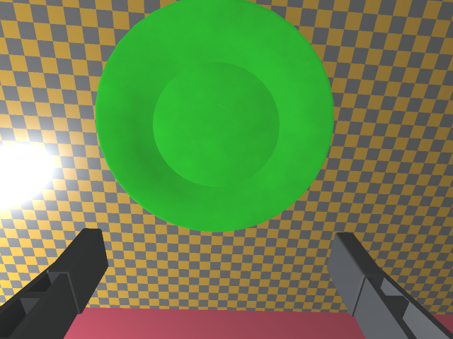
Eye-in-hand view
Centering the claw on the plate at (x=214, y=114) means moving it 0.7 cm left and 1.9 cm up.
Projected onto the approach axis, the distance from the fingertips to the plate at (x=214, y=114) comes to 18.7 cm.
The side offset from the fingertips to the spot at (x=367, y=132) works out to 16.4 cm right.
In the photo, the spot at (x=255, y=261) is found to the right of the gripper.
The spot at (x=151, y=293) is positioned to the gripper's left.
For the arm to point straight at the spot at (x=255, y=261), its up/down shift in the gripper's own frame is 18.5 cm down.
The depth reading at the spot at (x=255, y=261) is 34.8 cm.
